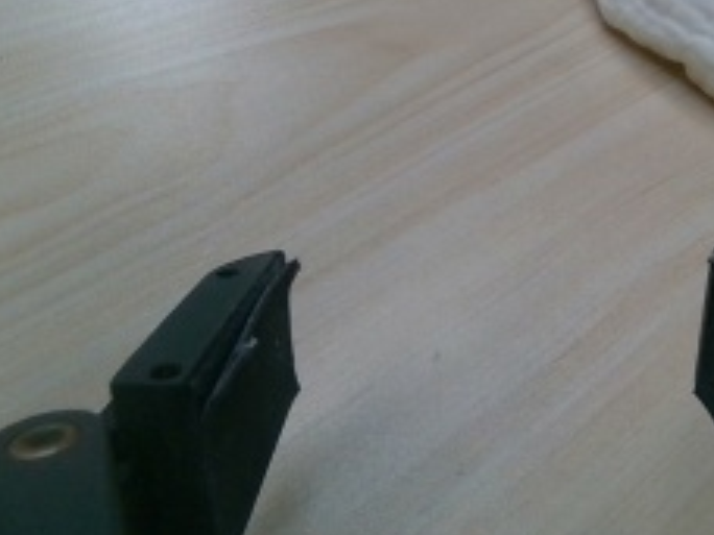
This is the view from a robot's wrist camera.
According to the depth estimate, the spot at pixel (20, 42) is 0.189 meters from the camera.
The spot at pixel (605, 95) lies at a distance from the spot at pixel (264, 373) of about 0.148 meters.
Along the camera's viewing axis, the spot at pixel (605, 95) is 0.193 meters out.
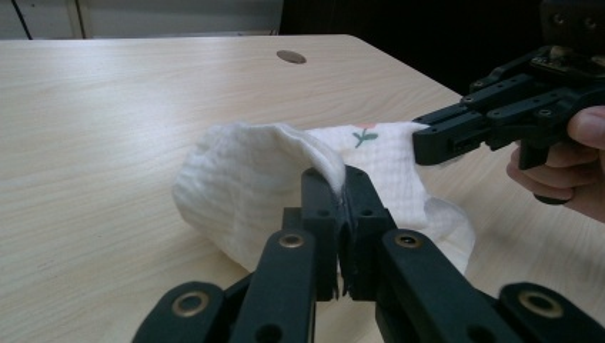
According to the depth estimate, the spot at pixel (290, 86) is 0.413 meters from the camera.
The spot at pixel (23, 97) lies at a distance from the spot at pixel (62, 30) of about 1.213 meters.
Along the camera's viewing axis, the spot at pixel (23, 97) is 0.268 meters out.
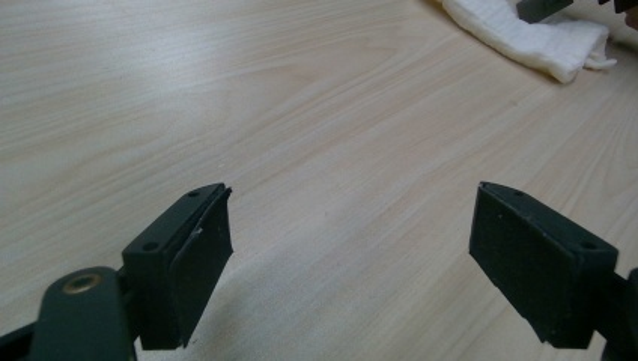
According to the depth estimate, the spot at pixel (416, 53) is 0.250 meters from the camera.
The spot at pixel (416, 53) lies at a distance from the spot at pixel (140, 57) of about 0.191 meters.
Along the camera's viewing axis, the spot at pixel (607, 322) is 0.062 meters out.
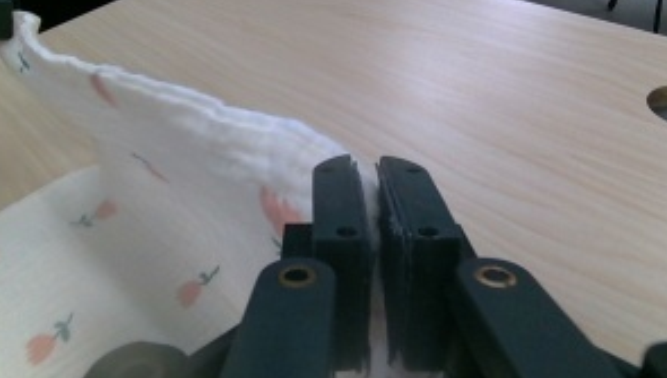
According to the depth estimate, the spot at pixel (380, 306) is 0.089 meters from the camera.
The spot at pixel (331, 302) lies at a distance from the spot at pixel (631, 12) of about 1.945 meters.
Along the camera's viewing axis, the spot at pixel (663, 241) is 0.257 meters out.
